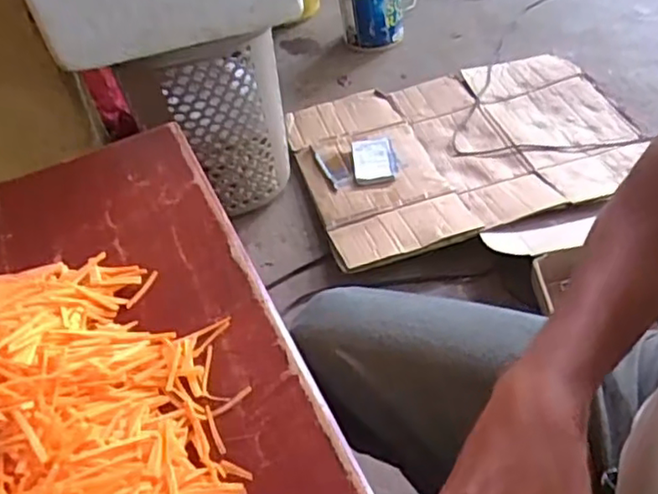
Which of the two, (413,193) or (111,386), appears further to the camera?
(413,193)

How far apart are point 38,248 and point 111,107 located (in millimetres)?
813

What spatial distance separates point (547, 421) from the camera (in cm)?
34.1

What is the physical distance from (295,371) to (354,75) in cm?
116.5

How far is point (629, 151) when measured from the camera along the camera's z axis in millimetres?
1297

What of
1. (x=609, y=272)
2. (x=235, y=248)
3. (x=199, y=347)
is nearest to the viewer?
(x=609, y=272)

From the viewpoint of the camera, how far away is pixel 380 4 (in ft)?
5.24

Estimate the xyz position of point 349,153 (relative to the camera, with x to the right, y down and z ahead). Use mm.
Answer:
(44, -203, 1384)

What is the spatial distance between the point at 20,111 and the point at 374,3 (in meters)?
0.87

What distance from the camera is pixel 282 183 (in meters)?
1.33

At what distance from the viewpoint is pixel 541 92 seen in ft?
4.84

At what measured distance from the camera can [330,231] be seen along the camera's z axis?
1245mm

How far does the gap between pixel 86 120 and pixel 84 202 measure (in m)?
0.55

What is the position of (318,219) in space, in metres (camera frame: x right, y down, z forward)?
(-0.020, -0.056, 1.300)

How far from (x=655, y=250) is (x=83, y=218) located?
23.34 inches

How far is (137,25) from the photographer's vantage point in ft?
3.15

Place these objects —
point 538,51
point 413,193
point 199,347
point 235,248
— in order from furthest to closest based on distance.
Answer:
point 538,51
point 413,193
point 235,248
point 199,347

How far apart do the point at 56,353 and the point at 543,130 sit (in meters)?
1.13

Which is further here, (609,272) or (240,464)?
(240,464)

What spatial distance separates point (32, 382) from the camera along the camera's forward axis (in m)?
0.54

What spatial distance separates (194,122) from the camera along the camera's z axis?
1131 millimetres

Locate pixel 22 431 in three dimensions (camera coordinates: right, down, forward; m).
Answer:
(-0.229, 0.138, 0.519)

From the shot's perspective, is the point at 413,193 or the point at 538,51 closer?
the point at 413,193
